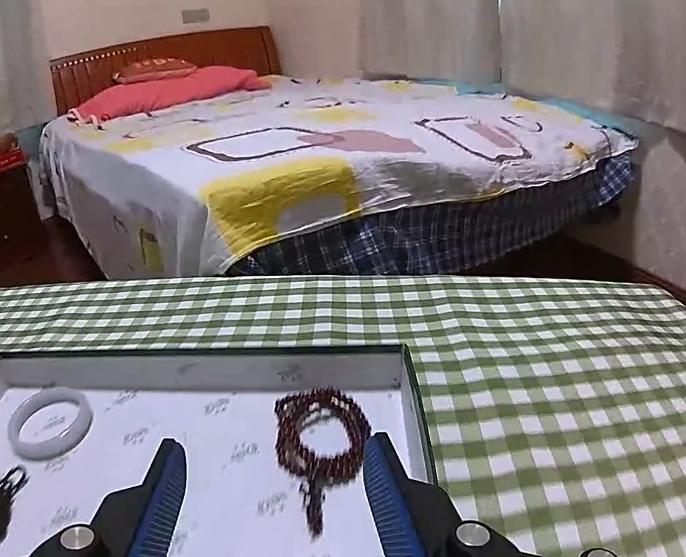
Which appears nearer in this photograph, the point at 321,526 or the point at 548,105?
the point at 321,526

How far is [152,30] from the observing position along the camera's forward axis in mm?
2180

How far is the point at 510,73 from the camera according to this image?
153.6 centimetres

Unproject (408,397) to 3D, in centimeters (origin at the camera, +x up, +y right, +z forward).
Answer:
(-7.1, 4.1, 27.1)

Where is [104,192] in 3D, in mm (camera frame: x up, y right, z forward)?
(196, -495, 859)

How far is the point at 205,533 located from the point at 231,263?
1.101 feet

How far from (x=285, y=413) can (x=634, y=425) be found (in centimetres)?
24.7

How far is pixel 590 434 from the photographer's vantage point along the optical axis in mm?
260

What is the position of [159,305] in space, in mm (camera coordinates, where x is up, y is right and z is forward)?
(-26, -191, 448)

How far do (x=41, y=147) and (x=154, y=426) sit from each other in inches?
87.95

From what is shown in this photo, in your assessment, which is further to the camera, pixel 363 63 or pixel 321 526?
pixel 363 63

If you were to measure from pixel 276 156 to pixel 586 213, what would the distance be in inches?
38.32

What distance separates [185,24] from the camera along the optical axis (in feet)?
7.515

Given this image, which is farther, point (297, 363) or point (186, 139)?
point (186, 139)

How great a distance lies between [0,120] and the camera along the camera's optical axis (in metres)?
1.694

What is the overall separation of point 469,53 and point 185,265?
152.3cm

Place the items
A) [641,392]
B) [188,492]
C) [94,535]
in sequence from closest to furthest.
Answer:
1. [94,535]
2. [188,492]
3. [641,392]

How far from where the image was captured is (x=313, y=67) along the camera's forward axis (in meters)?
2.468

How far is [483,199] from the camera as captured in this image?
31.63 inches

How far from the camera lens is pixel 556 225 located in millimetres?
1079

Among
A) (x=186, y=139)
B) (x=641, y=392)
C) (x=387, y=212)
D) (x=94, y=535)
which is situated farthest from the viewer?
(x=186, y=139)

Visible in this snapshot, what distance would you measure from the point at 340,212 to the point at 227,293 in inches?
8.26

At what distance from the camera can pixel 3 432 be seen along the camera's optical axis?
254 mm
